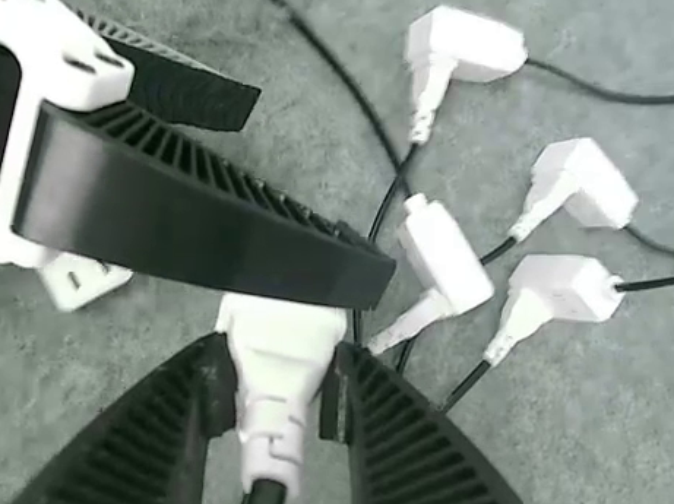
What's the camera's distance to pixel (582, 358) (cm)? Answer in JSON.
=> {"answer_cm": 36.1}
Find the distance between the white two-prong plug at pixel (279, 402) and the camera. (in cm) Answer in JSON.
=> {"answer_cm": 12.2}
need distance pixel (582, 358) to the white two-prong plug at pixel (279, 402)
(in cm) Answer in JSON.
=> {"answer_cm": 28.1}
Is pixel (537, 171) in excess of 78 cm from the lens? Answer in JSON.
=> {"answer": false}
